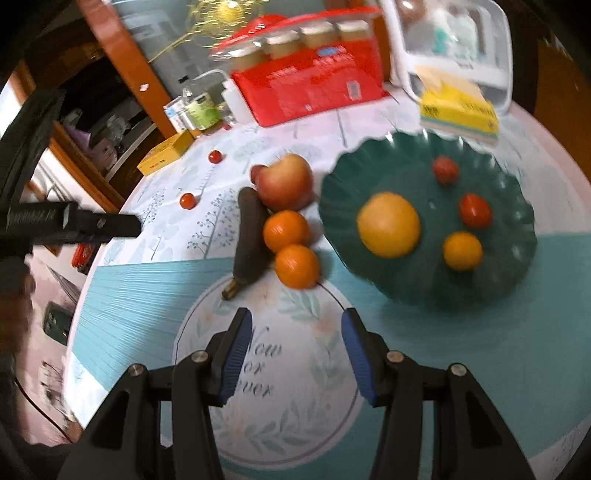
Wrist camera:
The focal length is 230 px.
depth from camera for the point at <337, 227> approx. 20.7 centimeters
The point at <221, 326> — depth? approx. 21.3 centimeters
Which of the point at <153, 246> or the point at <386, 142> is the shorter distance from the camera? the point at <386, 142>
